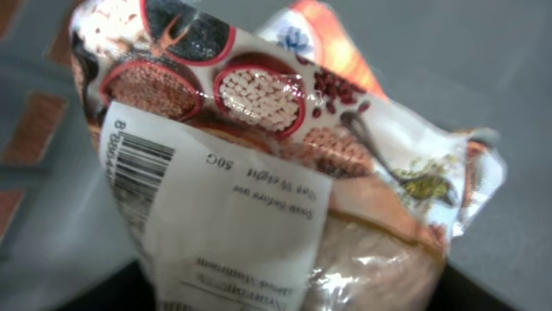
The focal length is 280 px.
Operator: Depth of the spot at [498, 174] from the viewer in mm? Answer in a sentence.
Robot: The camera is 97 mm from the spot at [498, 174].
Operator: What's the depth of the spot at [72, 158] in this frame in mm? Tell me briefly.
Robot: Roughly 110 mm.
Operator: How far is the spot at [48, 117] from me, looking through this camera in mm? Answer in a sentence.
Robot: The depth is 97 mm.
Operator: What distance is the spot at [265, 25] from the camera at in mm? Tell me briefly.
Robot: Depth: 109 mm.
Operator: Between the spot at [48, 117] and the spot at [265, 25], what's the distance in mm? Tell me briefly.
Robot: Around 85 mm.
